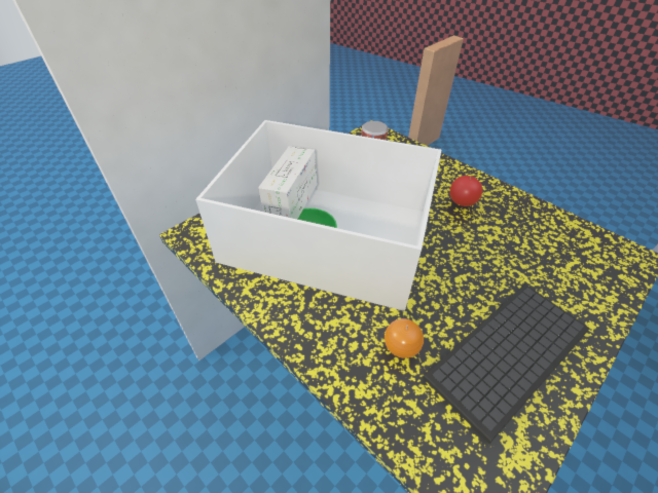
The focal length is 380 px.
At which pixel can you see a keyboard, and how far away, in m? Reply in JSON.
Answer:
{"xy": [505, 361], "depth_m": 0.635}

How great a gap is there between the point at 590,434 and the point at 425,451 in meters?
1.237

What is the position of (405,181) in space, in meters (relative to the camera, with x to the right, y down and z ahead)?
(0.175, -0.149, 0.868)

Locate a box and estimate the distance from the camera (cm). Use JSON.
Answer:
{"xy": [289, 183], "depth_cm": 75.5}

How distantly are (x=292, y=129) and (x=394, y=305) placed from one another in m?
0.453

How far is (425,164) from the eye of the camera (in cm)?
82.4

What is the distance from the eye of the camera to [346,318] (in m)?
0.707

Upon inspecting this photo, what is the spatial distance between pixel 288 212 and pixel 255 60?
1.722 feet

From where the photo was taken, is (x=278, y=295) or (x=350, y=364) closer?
(x=350, y=364)

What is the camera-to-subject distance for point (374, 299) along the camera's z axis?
0.723 metres

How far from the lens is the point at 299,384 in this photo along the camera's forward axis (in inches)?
59.70

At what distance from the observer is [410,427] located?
57.6cm

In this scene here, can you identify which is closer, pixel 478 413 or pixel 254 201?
pixel 478 413

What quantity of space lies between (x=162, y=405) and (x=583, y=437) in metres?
1.567

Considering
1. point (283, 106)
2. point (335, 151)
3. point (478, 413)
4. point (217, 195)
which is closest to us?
point (478, 413)

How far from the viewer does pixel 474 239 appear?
0.852m

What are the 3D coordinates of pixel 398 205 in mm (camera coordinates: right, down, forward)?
(168, -99, 924)

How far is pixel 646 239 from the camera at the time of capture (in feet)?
6.862

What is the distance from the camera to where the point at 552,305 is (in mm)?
711
